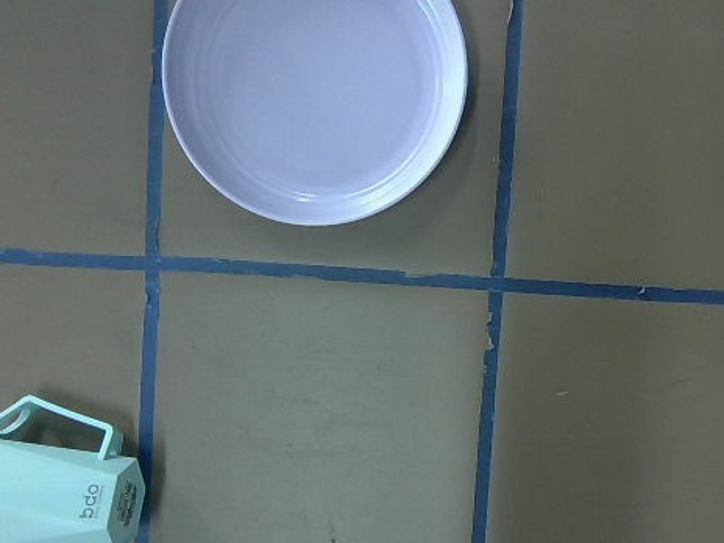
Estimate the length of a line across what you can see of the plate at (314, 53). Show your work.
True size: about 20.0 cm
Edges: (163, 83), (465, 83)
Size in pixels = 465 - 163 = 302 px
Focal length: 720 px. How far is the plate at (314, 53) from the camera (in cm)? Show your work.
Distance from the camera = focal length * true size / size in pixels = 720 * 20.0 / 302 = 47.7 cm
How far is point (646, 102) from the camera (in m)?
0.496
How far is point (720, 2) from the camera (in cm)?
49.0
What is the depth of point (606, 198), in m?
0.501
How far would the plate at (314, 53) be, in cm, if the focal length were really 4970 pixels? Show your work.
Distance from the camera = focal length * true size / size in pixels = 4970 * 20.0 / 302 = 329.1 cm
